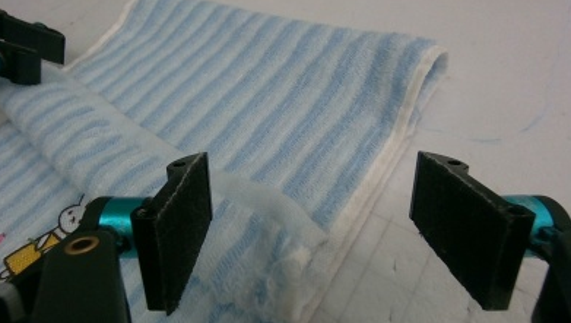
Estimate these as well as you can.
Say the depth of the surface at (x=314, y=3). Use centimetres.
26.4 centimetres

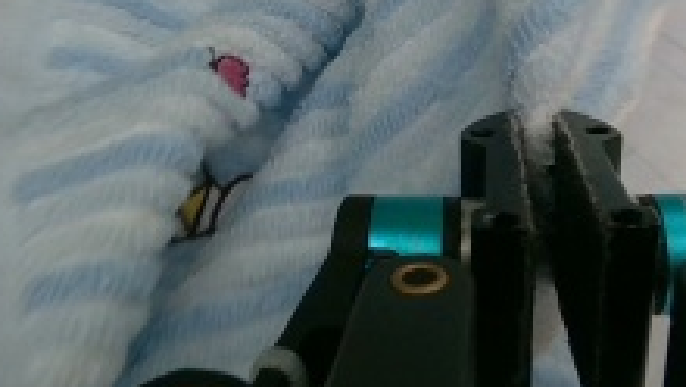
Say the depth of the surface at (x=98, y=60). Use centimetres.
17.7 centimetres

